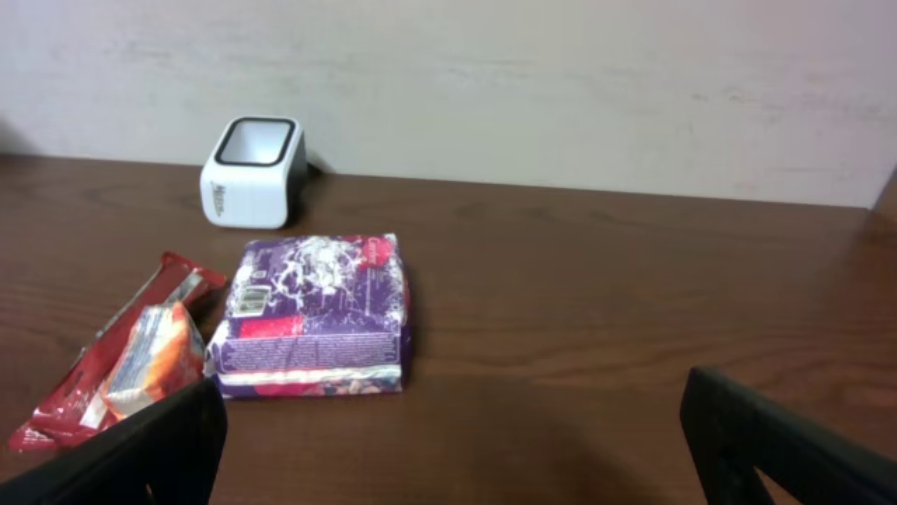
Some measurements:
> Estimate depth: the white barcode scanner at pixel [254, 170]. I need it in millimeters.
454
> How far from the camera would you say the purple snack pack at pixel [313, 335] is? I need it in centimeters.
27.0
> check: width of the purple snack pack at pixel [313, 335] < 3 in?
no
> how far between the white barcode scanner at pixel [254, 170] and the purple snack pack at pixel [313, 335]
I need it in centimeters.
25.3
